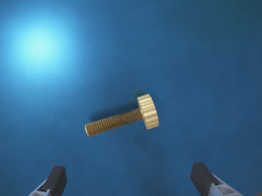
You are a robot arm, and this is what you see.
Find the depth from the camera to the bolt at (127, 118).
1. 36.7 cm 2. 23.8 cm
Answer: 2
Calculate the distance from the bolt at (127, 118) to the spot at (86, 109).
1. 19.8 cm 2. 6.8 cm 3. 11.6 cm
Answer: 2
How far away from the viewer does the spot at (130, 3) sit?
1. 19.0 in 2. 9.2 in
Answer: 2
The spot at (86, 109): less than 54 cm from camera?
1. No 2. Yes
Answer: 2
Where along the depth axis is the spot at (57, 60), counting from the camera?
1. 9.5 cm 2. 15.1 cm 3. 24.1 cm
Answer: 3
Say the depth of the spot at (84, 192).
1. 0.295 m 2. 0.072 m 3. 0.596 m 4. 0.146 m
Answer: 1
